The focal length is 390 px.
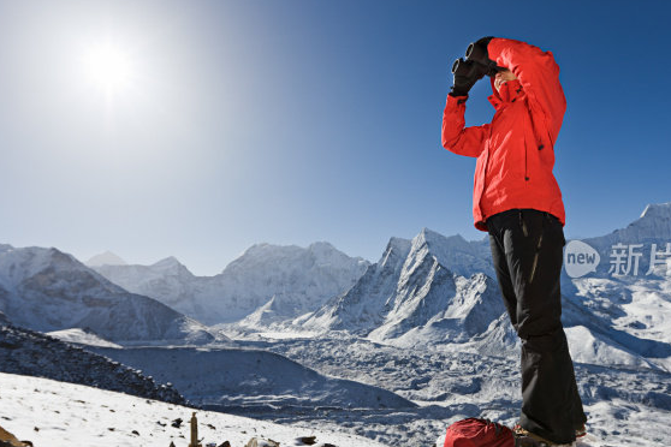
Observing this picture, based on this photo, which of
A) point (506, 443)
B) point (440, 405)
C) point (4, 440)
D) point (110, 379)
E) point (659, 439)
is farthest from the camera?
point (440, 405)

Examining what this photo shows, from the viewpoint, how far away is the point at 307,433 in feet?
58.0

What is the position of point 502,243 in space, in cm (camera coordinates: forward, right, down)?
(350, 155, 20)

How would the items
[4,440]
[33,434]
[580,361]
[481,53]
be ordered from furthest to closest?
1. [580,361]
2. [33,434]
3. [4,440]
4. [481,53]

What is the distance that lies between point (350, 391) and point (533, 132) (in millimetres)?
52815

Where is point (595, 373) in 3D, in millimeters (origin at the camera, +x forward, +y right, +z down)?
(59939, 43146, 24912)

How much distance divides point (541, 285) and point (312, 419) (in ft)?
139

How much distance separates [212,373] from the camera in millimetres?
54303

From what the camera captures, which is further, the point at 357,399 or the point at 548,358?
the point at 357,399

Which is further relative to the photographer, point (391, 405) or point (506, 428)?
point (391, 405)

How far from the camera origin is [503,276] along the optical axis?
360 centimetres

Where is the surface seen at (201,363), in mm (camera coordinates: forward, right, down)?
(56191, -19669, 21011)

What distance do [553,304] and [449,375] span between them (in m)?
68.8

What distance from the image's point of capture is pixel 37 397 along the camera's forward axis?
11.1m

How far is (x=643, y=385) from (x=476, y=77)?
72727mm

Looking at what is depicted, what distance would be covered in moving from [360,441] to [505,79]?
23.2m

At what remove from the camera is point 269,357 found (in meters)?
58.8

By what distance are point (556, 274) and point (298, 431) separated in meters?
17.6

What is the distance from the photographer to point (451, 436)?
10.0ft

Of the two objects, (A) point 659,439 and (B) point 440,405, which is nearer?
(A) point 659,439

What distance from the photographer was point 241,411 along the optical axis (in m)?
41.8

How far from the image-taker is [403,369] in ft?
234

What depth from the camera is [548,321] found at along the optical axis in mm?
3019
